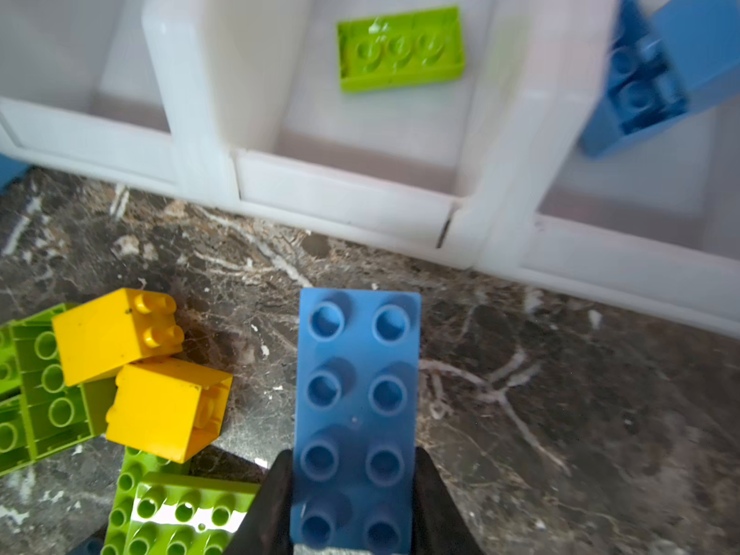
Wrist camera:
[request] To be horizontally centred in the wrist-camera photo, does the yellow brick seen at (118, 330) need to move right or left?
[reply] right
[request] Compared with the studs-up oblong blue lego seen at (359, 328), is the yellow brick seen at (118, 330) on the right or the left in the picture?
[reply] left
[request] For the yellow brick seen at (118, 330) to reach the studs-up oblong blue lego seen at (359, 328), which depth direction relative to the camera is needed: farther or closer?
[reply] closer
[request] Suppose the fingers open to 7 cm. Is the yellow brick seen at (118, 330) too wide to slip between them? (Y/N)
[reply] N.
